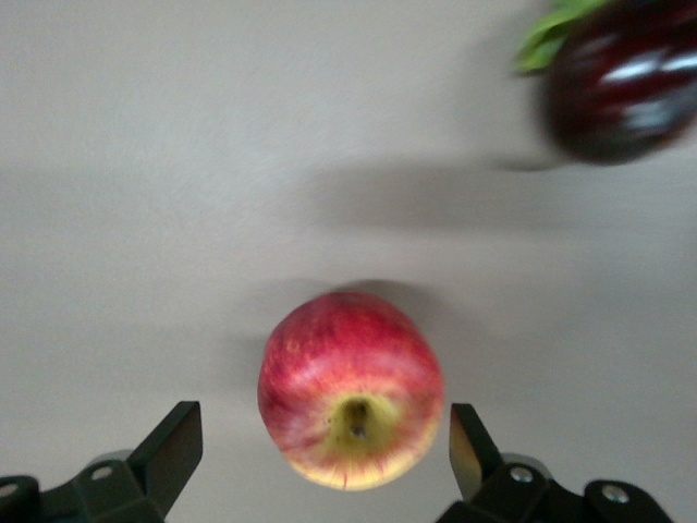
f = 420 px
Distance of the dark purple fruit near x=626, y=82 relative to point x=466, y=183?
around 7.1 centimeters
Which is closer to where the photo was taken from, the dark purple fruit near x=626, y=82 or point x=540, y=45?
the dark purple fruit near x=626, y=82
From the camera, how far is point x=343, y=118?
around 19.1 centimeters
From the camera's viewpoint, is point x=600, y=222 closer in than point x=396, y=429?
no
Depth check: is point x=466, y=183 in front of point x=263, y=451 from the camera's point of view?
yes
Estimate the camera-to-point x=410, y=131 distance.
around 19.0 centimeters
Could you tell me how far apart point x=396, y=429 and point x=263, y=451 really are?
around 11.6 centimeters
